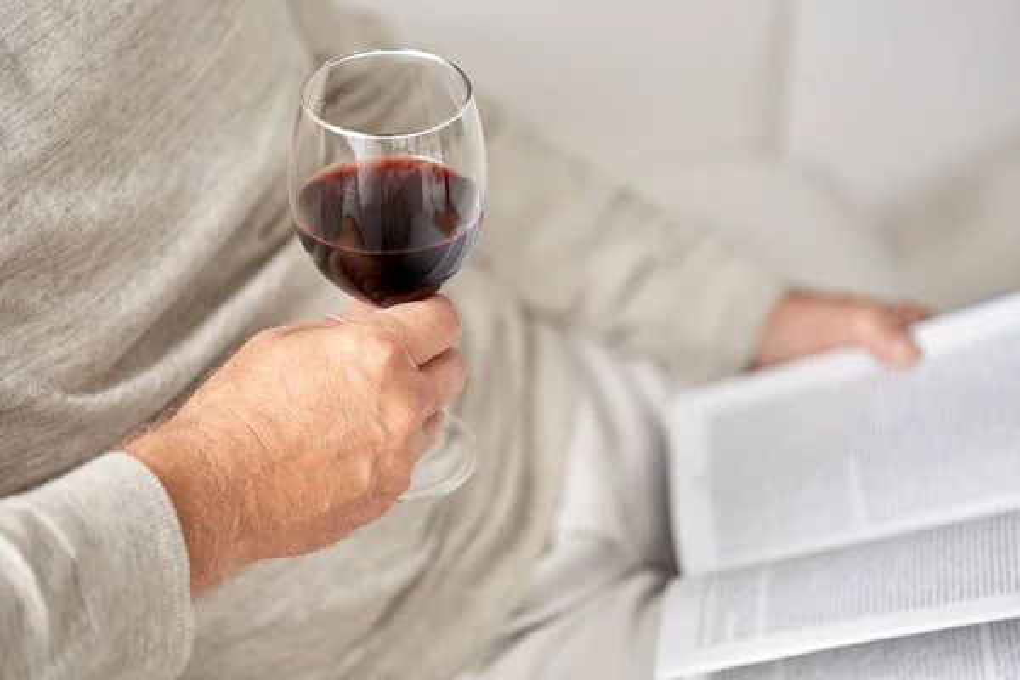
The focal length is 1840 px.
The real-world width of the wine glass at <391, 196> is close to 79 millimeters.
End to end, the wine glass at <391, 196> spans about 185 millimeters.
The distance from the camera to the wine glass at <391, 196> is 744 millimeters.
